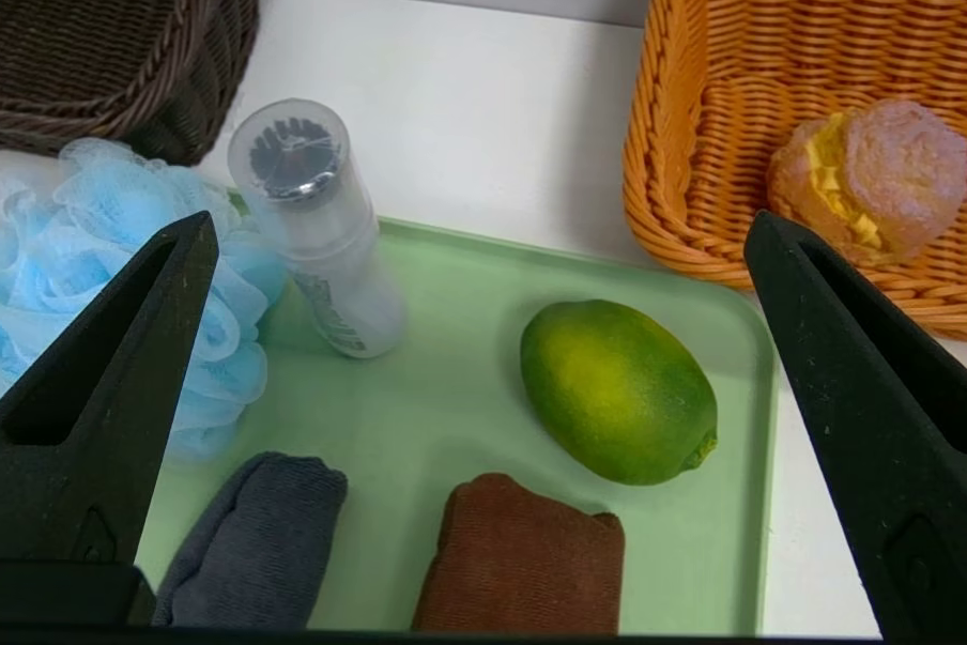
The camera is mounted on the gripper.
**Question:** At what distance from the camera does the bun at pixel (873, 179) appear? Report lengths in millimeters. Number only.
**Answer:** 283

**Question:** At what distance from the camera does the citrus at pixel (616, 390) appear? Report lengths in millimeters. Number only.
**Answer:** 264

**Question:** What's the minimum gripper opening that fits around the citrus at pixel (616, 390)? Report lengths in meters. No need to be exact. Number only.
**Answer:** 0.09

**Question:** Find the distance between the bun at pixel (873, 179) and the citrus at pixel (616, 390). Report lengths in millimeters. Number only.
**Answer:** 140

